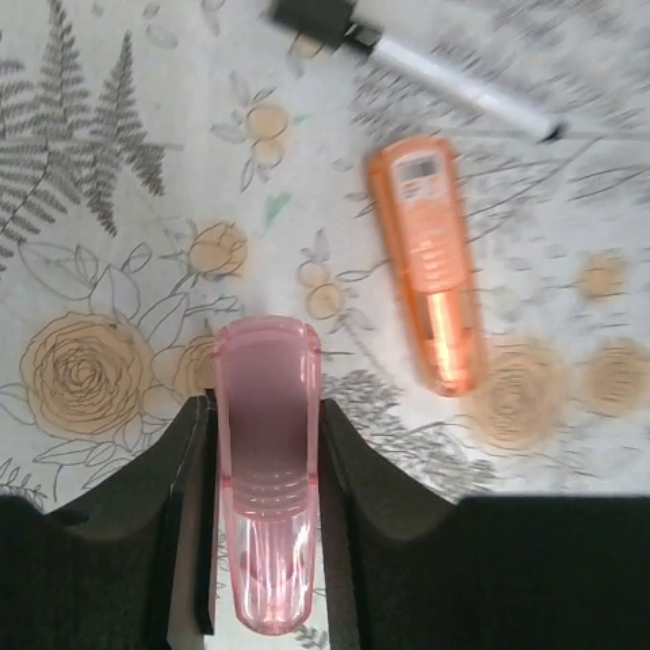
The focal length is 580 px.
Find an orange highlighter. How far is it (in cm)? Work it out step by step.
Pixel: (416, 195)
Edges: (406, 139), (452, 395)
Apparent size = √((452 - 406)² + (395 - 139)²) = 260 px
Actual size ≈ 8.5 cm
Depth = focal length · actual size / apparent size = 580 · 8.5 / 260 = 19.0 cm
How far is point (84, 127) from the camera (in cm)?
17.8
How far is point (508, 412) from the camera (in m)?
0.21
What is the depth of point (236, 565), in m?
0.15
